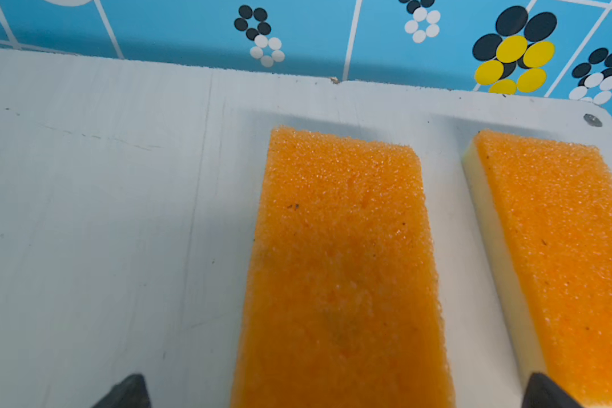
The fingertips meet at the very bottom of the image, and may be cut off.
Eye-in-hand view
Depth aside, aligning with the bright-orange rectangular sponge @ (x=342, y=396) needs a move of 0.3 cm to the right and 1.6 cm down.
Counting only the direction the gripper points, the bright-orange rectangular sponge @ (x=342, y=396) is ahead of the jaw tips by 1.0 cm.
